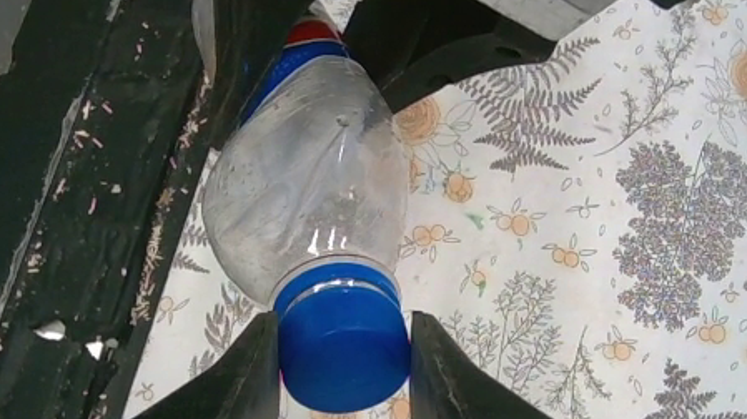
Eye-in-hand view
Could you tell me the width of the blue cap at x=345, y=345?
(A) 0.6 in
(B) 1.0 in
(B) 1.0 in
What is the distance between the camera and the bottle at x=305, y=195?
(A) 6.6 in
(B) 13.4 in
(A) 6.6 in
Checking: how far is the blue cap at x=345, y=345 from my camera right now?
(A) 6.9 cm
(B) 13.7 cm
(B) 13.7 cm
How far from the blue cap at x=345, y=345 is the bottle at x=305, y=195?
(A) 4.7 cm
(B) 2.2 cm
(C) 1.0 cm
(A) 4.7 cm
